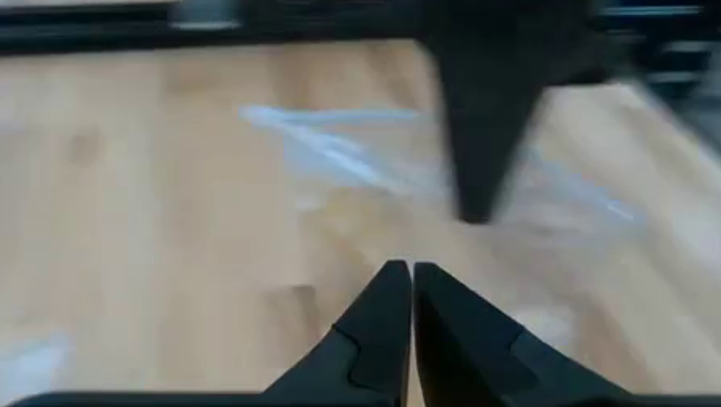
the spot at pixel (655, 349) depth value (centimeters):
29.5
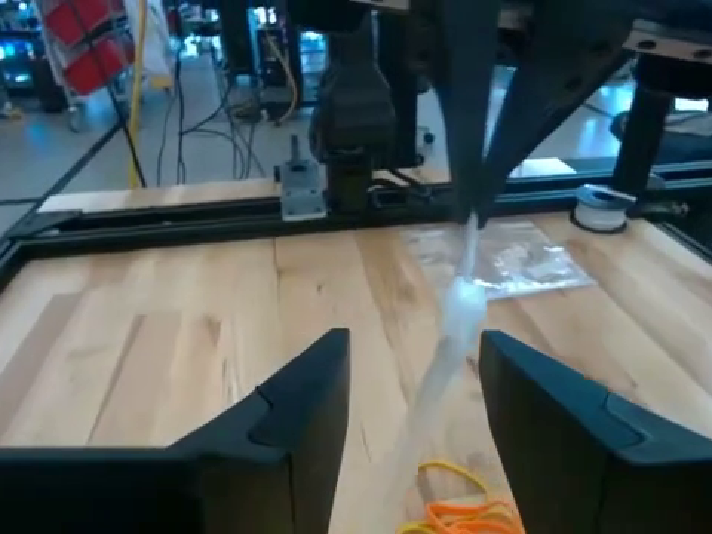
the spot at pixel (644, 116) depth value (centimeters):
55.0
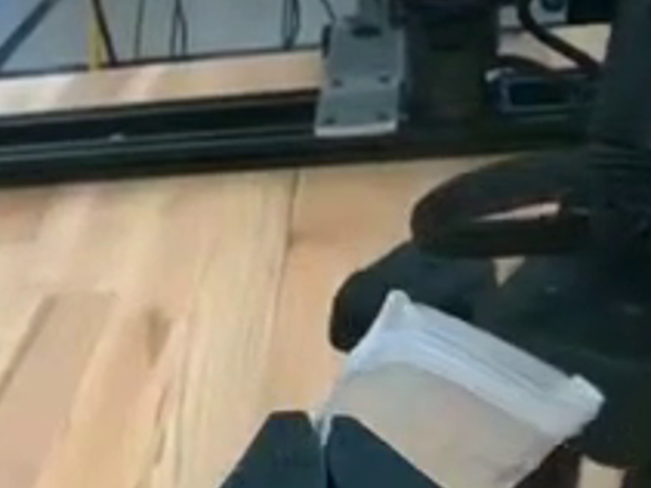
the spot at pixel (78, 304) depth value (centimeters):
52.5
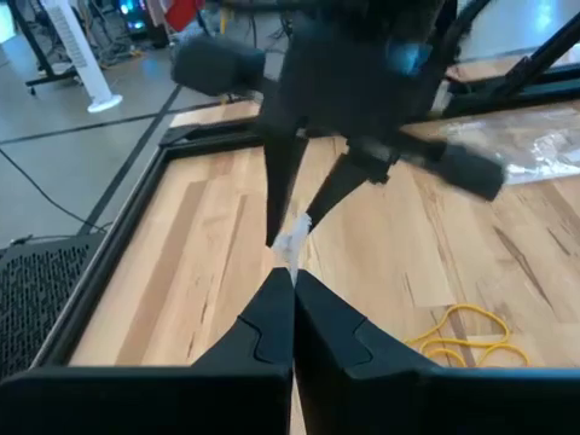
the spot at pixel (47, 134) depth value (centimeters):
286.3
